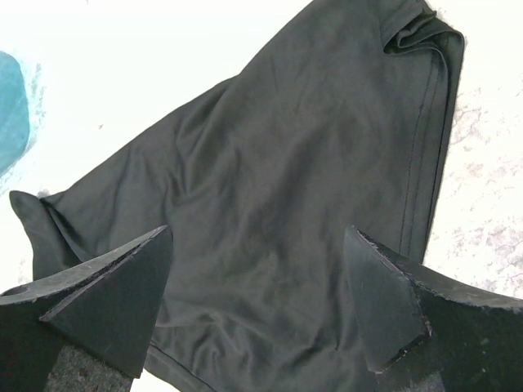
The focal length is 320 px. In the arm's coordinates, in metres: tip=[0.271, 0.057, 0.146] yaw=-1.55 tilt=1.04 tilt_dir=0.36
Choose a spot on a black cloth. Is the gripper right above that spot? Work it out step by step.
Black cloth: at (324, 139)
Spot straight below the gripper: (347, 227)
Error right in the image ~ -0.018 m
Error up in the image ~ 0.076 m
Image right, in the arm's axes = (cos(yaw), sin(yaw)) = (cos(-1.55), sin(-1.55)) = (0.021, -1.000)
Image up, in the arm's axes = (-sin(yaw), cos(yaw)) = (1.000, 0.021)
Move = error right * image right + error up * image up = -0.018 * (0.021, -1.000) + 0.076 * (1.000, 0.021) = (0.076, 0.020) m
Goal = tip + move = (0.271, 0.057) + (0.076, 0.020) = (0.347, 0.077) m
Length of the move = sqrt(0.076**2 + 0.020**2) = 0.079 m
Lined up (within 0.02 m)? 0.079 >= 0.02, so no
